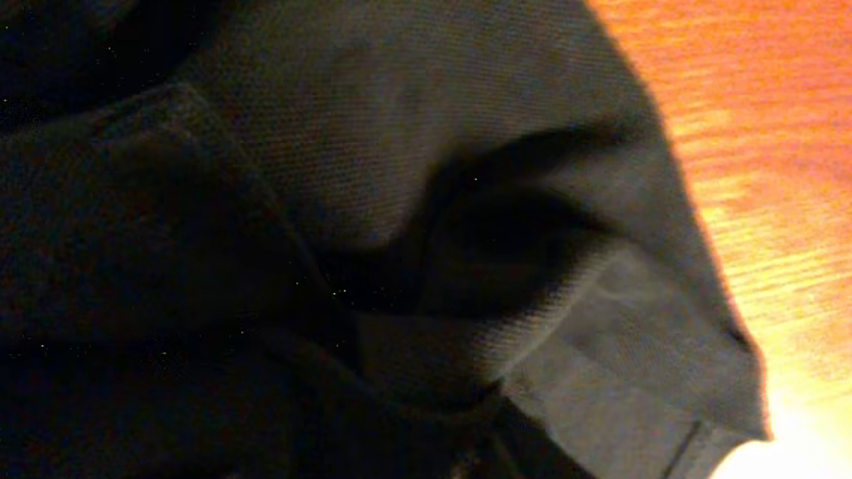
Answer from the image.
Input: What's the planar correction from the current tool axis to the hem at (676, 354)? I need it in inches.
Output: Right by 3.5 inches / down by 0.9 inches.
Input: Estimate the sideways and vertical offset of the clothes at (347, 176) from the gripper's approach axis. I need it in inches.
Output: Left by 0.2 inches / up by 1.4 inches.
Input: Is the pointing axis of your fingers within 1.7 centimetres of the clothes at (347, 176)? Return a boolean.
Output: False
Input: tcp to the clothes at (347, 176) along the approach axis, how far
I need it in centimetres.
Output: About 2.5 centimetres.
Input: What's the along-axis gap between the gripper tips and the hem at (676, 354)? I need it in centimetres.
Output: About 3.9 centimetres.
